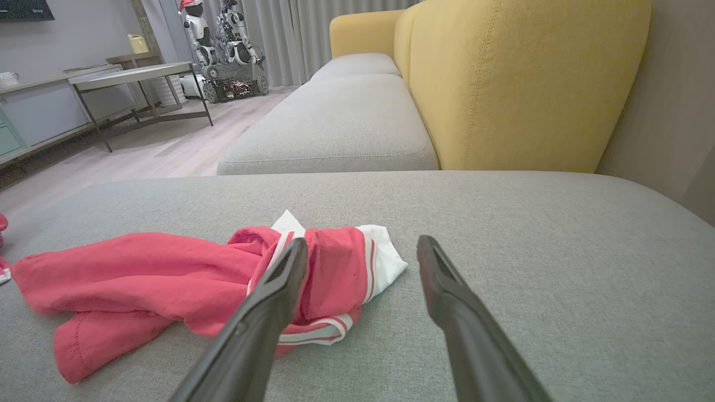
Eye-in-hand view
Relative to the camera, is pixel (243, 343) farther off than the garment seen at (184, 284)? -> no
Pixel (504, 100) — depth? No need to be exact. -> I'd say 497mm.
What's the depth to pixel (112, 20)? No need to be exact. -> Its depth is about 2524mm.
